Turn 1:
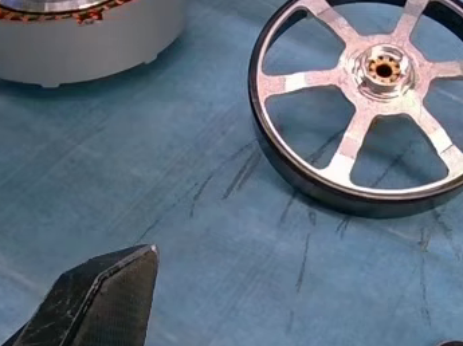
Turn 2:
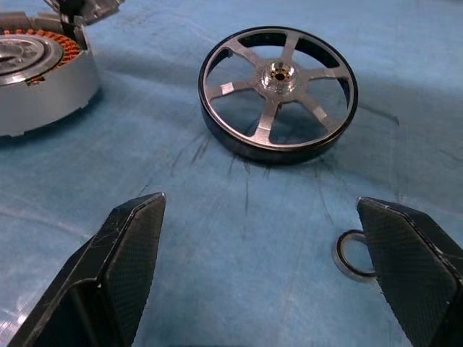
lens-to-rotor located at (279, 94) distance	14.5 centimetres
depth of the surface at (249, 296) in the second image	10.6 centimetres
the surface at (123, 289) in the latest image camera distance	6.5 centimetres
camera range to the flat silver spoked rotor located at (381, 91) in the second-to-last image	16.3 centimetres
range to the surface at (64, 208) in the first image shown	16.9 centimetres
